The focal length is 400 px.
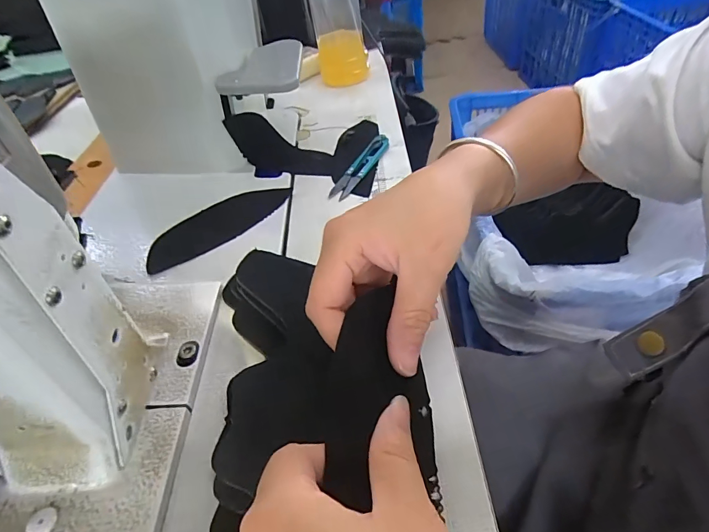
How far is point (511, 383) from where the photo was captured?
378 mm

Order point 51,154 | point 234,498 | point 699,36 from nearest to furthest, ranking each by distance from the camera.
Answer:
1. point 234,498
2. point 699,36
3. point 51,154

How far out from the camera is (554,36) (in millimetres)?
1890

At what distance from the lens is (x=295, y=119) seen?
0.517 meters

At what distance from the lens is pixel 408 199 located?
0.665 feet

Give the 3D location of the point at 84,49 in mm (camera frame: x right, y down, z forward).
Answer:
(-219, -176, 337)

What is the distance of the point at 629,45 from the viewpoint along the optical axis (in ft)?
4.685

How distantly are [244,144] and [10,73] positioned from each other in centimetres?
75.9

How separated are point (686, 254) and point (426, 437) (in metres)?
0.681

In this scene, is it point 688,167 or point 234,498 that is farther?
point 688,167

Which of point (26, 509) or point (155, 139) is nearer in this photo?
point (26, 509)

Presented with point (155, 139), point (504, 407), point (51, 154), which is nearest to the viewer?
point (504, 407)

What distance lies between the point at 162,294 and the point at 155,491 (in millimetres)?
132

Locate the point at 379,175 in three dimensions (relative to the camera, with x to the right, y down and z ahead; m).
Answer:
(0.025, -0.088, 0.392)

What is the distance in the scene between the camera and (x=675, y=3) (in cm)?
146.6

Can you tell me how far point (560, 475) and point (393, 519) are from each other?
0.906ft

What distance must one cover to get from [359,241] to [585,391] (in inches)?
11.15

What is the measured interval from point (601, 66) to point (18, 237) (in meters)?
1.983

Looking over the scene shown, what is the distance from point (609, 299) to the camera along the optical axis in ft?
1.541

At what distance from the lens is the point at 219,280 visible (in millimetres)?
306

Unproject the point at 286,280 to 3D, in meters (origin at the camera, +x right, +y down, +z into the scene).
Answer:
(-0.045, 0.009, 0.269)

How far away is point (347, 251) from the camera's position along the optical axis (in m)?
0.192
